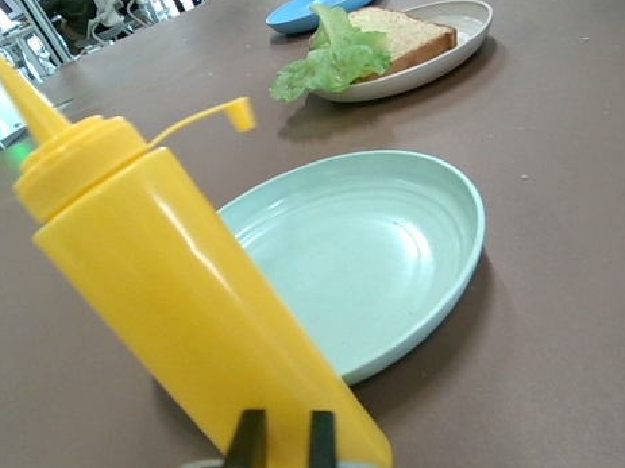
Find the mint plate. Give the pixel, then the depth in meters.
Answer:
[362, 250], 0.302 meters

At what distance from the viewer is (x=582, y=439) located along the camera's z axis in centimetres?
17.7

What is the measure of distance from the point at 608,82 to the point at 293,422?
0.338 m

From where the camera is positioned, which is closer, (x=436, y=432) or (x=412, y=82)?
(x=436, y=432)

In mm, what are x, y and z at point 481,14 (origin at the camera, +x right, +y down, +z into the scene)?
(165, -214, 511)

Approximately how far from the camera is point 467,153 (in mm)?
357

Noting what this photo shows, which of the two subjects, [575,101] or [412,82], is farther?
[412,82]

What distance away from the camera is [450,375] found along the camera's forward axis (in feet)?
0.712

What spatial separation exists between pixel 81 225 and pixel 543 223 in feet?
0.739

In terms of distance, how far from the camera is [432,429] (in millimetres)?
201

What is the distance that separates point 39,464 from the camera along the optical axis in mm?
264

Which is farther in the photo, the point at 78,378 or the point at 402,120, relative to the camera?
the point at 402,120

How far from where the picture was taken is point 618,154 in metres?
0.296

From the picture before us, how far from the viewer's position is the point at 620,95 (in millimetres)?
345

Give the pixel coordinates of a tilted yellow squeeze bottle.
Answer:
(178, 291)

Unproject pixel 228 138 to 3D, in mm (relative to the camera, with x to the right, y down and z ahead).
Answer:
(-87, -99, 549)

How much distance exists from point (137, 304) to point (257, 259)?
0.182m

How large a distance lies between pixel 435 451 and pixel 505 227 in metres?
0.136

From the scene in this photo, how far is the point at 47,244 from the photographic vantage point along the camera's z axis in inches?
5.91
